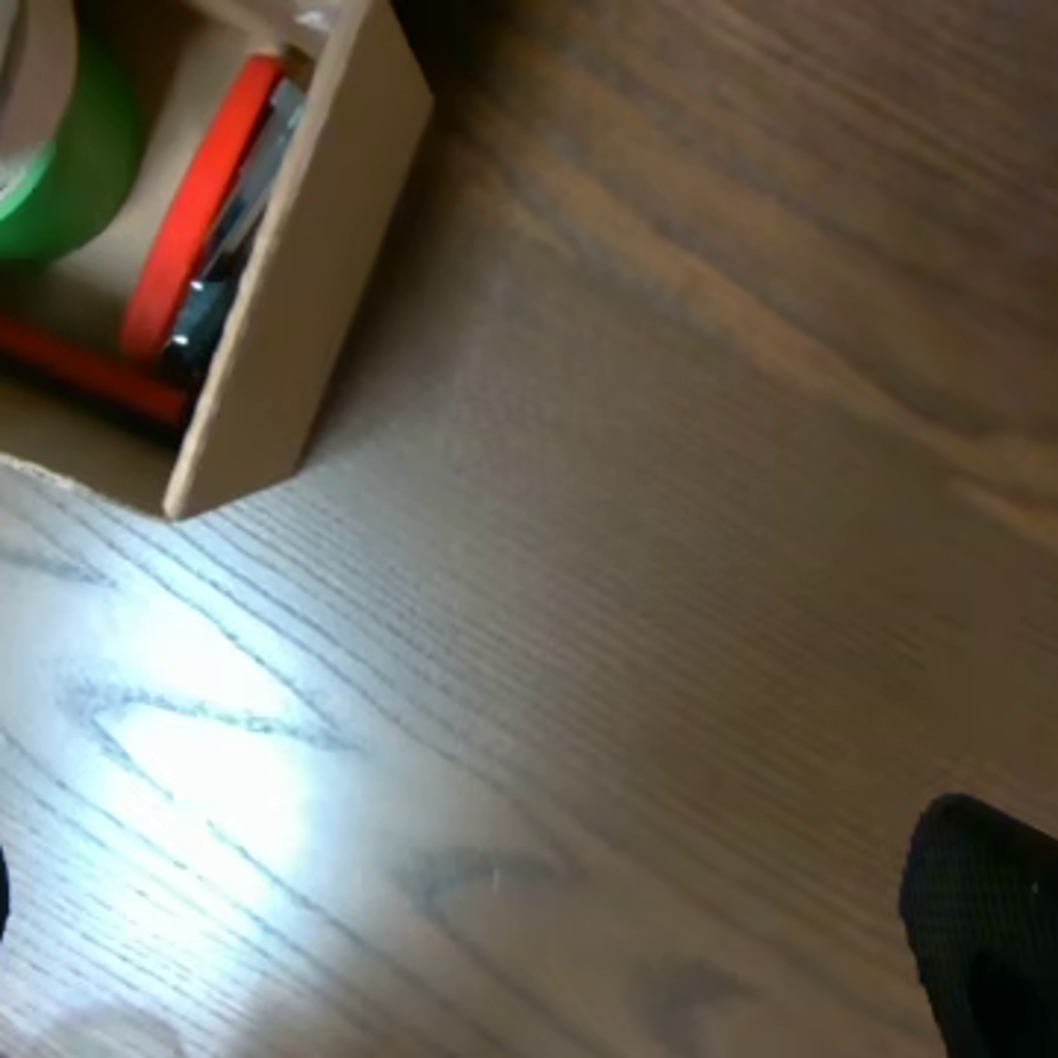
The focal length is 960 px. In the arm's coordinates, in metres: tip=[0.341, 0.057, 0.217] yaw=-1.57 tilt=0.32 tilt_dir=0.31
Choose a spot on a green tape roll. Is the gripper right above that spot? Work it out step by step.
Green tape roll: pixel (60, 201)
Where the gripper would land: (520, 548)
Offset right in the picture ≈ -0.140 m
Offset up in the picture ≈ 0.109 m
Picture right, in the arm's axes = (cos(yaw), sin(yaw)) = (cos(-1.57), sin(-1.57)) = (0.001, -1.000)
Picture up, in the arm's axes = (-sin(yaw), cos(yaw)) = (1.000, 0.001)
Move = offset right × picture right + offset up × picture up = -0.140 × (0.001, -1.000) + 0.109 × (1.000, 0.001) = (0.109, 0.140) m
Target = tip + move = (0.341, 0.057) + (0.109, 0.140) = (0.450, 0.197) m
Distance to move = √(0.109² + 0.140²) = 0.177 m
Lined up (within 0.02 m)? 0.177 ≥ 0.02, so no
